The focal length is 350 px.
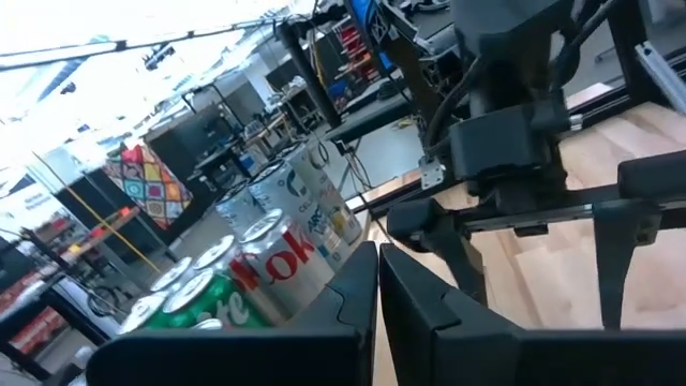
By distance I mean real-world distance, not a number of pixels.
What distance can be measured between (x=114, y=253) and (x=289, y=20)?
375.7 cm

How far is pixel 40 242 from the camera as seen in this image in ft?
8.953

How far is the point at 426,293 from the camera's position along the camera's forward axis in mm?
71

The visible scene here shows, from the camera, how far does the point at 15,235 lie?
267.6cm

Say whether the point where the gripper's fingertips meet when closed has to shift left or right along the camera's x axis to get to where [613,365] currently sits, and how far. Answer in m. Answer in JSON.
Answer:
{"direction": "right", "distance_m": 0.017}

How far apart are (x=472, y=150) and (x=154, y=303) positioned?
317 mm

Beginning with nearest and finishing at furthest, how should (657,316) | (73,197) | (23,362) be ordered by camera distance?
1. (657,316)
2. (23,362)
3. (73,197)

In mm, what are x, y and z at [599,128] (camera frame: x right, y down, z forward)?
(476, -128, 645)

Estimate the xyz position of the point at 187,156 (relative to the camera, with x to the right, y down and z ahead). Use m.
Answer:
(-2.098, -0.530, 4.563)

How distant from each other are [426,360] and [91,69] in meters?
5.404

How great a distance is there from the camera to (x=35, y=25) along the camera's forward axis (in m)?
3.042

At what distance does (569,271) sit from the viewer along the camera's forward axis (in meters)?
0.430

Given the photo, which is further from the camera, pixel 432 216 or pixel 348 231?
pixel 348 231

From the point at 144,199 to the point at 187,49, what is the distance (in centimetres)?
209.7

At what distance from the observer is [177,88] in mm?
4678

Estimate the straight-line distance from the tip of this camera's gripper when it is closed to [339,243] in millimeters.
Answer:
331

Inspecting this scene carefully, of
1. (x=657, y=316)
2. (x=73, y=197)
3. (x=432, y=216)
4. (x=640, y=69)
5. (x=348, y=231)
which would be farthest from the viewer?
(x=73, y=197)

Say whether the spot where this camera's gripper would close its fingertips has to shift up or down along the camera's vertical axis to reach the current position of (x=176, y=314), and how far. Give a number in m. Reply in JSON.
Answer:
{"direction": "down", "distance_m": 0.083}

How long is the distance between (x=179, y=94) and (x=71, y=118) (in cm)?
126.4

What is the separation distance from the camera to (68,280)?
2.808 meters

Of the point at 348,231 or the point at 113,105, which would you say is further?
the point at 113,105

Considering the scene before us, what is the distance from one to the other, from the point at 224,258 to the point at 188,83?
5.096 m

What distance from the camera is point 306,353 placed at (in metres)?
0.035

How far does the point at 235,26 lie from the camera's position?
4730 millimetres

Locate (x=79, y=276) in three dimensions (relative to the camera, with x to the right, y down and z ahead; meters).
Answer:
(-2.274, 0.683, 2.931)

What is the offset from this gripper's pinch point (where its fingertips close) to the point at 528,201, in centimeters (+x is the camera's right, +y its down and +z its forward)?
(10.7, -1.6, 11.2)

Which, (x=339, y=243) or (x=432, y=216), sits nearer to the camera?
(x=432, y=216)
